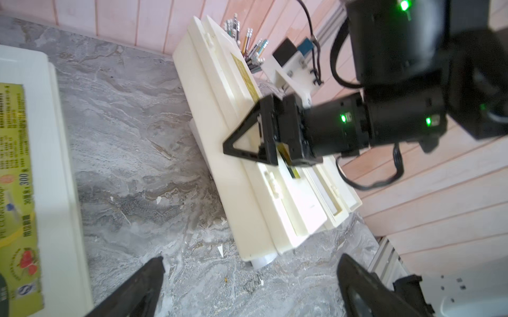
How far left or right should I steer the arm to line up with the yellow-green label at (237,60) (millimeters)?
It's 19 millimetres left.
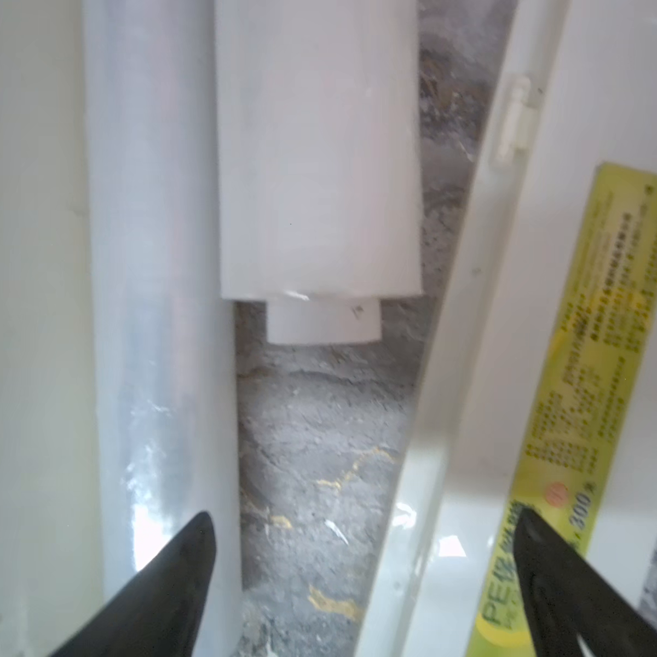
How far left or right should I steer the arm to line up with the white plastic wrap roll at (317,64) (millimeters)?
It's 16 millimetres left.
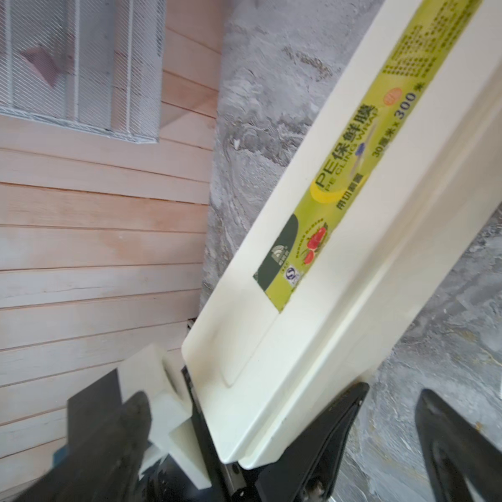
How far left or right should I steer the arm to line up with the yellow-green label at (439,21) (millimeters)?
It's 66 millimetres right.
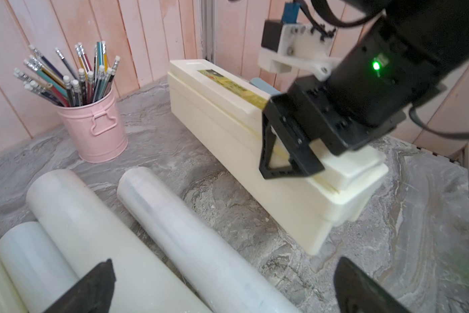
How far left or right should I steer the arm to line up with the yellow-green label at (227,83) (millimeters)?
It's 7 millimetres right.
